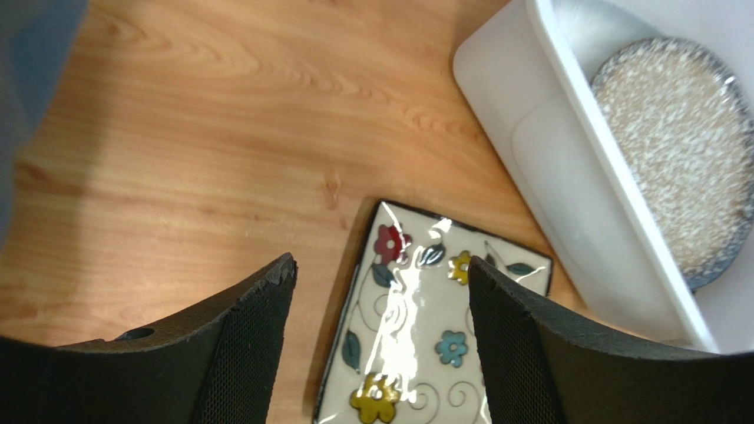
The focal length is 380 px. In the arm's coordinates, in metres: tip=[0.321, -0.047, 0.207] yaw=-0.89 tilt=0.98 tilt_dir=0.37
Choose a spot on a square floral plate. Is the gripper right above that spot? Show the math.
Square floral plate: at (404, 368)
Going straight down, the gripper lands at: (288, 244)
Error right in the picture ≈ 0.108 m
Error up in the picture ≈ -0.118 m
Picture right, in the arm's axes = (cos(yaw), sin(yaw)) = (cos(-0.89), sin(-0.89)) = (0.629, -0.777)
Picture up, in the arm's axes = (-sin(yaw), cos(yaw)) = (0.777, 0.629)
Move = error right × picture right + error up × picture up = 0.108 × (0.629, -0.777) + (-0.118) × (0.777, 0.629) = (-0.024, -0.158) m
New position = tip + move = (0.321, -0.047) + (-0.024, -0.158) = (0.297, -0.205) m
Length of the move = √((-0.024)² + (-0.158)²) = 0.160 m
Lined up (within 0.02 m)? 0.160 ≥ 0.02, so no
